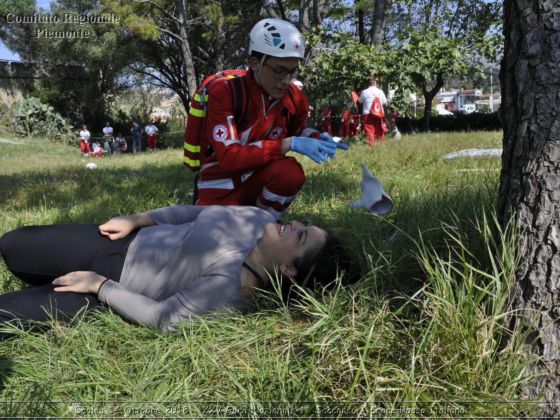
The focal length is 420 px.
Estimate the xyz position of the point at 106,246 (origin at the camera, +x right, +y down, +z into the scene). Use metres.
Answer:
(-0.97, 0.21, 2.35)

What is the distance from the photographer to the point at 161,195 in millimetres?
4616

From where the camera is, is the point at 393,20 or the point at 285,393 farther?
the point at 393,20

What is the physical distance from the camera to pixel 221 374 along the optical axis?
5.66 ft

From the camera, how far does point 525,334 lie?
1.45 m

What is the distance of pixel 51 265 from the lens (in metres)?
2.28

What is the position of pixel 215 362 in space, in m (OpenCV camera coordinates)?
(-0.26, 0.62, 1.71)

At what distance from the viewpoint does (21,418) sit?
4.95 feet

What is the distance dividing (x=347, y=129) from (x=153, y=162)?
38.9ft

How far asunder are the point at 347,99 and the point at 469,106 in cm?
3408

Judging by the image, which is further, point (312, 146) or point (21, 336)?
point (312, 146)

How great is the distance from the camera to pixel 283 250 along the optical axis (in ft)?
6.97

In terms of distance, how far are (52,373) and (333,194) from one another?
2.90 m

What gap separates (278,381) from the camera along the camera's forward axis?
1566mm

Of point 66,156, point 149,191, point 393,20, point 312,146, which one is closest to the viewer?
point 312,146

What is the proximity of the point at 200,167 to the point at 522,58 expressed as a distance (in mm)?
2474

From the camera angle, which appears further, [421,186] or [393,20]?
[393,20]

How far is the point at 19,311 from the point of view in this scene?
2.09 m

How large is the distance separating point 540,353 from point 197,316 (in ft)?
4.52

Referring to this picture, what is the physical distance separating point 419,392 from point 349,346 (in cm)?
31

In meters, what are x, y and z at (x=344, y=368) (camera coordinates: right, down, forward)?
(0.23, 0.57, 1.53)

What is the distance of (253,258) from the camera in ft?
6.92

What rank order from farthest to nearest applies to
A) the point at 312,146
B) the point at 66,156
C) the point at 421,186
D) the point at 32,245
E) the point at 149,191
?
the point at 66,156, the point at 149,191, the point at 421,186, the point at 312,146, the point at 32,245
